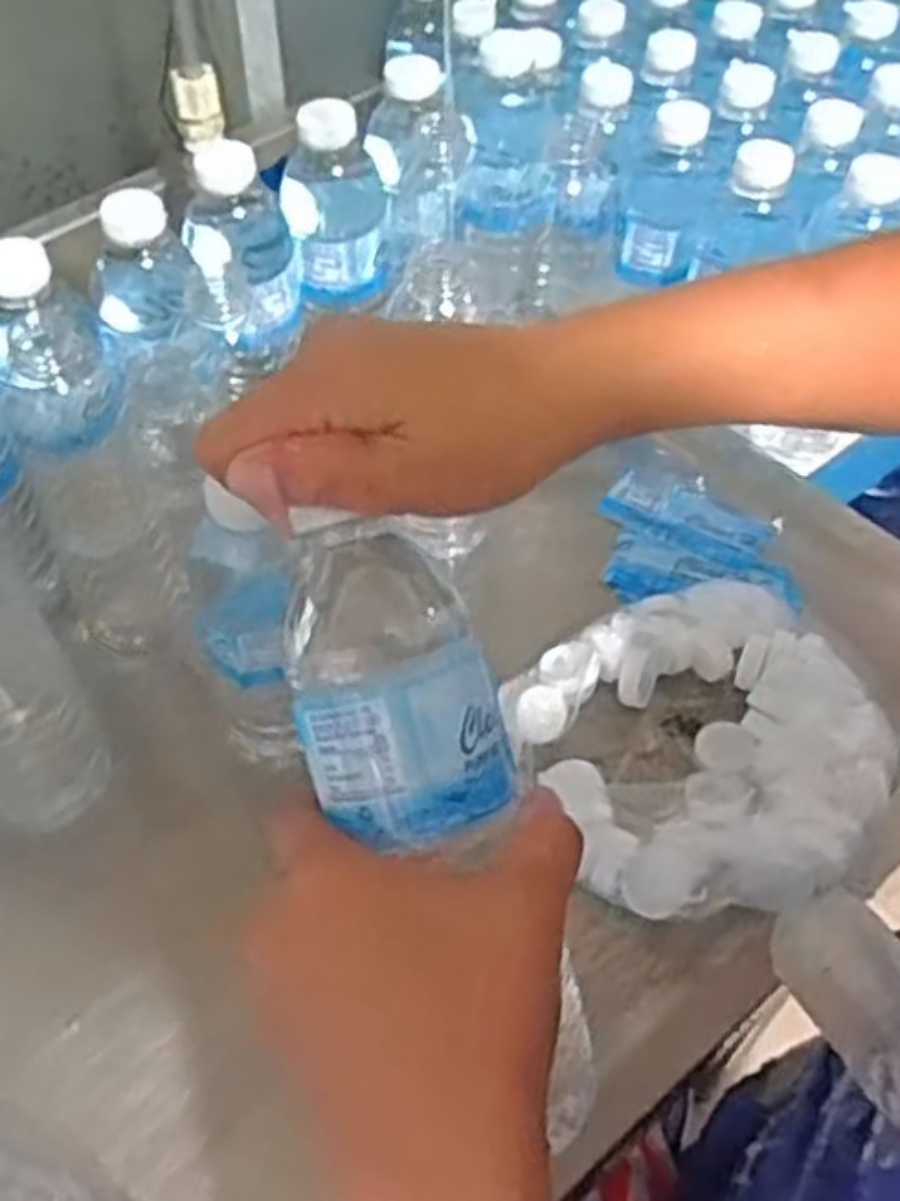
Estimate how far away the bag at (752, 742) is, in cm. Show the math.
Edges: (580, 881), (894, 729)
Real span: about 17.9 cm
Apparent span = sqrt((894 - 580)^2 + (881 - 729)^2) = 349 px
Focal length: about 1110 px
Depth = focal length * real span / apparent span = 1110 * 17.9 / 349 = 56.9 cm
